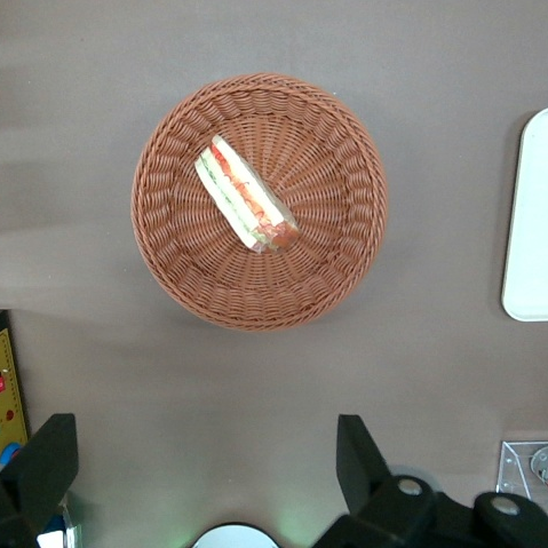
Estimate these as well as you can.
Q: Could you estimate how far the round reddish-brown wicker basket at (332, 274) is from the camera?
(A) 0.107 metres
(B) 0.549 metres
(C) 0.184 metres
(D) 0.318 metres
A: (B)
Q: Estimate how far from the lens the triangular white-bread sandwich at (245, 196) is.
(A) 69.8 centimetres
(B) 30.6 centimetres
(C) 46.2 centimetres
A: (C)
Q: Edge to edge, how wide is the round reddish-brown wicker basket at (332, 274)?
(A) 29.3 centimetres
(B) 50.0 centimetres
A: (A)
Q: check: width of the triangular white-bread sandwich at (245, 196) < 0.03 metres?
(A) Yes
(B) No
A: (B)
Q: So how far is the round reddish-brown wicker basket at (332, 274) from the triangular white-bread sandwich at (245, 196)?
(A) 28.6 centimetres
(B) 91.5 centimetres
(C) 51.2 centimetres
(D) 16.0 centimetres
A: (D)
